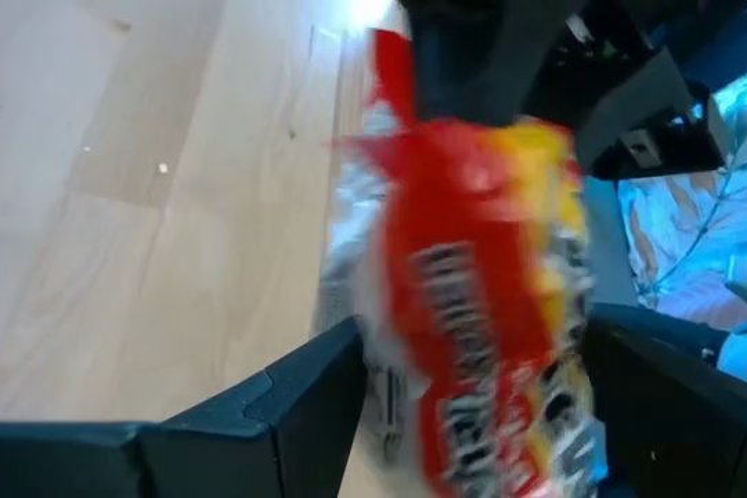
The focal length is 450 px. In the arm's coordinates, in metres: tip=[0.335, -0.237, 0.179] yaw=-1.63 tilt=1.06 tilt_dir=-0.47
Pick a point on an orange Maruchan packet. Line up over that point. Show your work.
Orange Maruchan packet: pixel (472, 277)
Spot straight below the gripper: (253, 445)
Gap right in the image ≈ -0.020 m, ignoring height (the point only appears right of the landing spot because of the viewpoint)
Gap up in the image ≈ -0.002 m
Image right, in the arm's axes = (cos(yaw), sin(yaw)) = (cos(-1.63), sin(-1.63)) = (-0.059, -0.998)
Image up, in the arm's axes = (-sin(yaw), cos(yaw)) = (0.998, -0.059)
Move = gap right · image right + gap up · image up = -0.020 · (-0.059, -0.998) + (-0.002) · (0.998, -0.059) = (-0.001, 0.020) m
New position = tip + move = (0.335, -0.237) + (-0.001, 0.020) = (0.334, -0.217) m
Length of the move = √((-0.001)² + 0.020²) = 0.02002 m
Lined up before the move (within 0.02 m)? 0.02002 ≥ 0.02, so no
